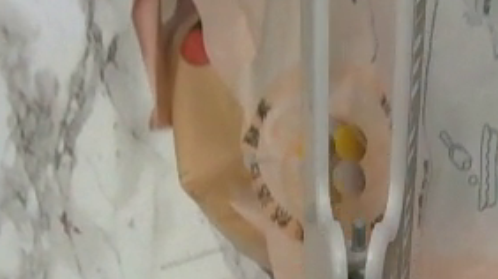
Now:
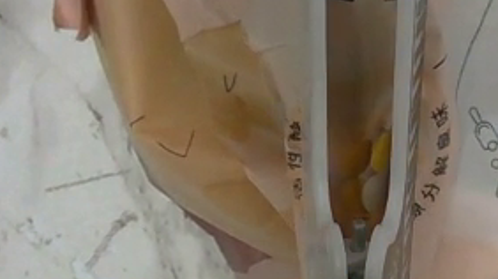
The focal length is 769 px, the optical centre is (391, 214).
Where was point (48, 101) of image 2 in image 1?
[167, 196]
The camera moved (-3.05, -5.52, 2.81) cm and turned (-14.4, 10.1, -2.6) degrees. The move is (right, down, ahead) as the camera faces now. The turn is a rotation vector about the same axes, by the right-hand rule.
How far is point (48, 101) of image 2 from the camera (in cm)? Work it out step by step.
Match in image 1: (167, 196)
Lens distortion: small
With the camera's turn undone = (167, 196) rotated by (14.4, -10.1, 2.6) degrees = (2, -27)
Parallax in y = -27 − 101 = -128 px
Pixels from centre = -27 − 214 = -241 px
Depth = (focal length × move down − pixels from centre × move ahead) / parallax = (769 × (-5.52) − (-241) × 2.81) / (-128) = (-4244.88 − (-677.21)) / (-128) = -3567.67 / (-128) = 27.9 cm
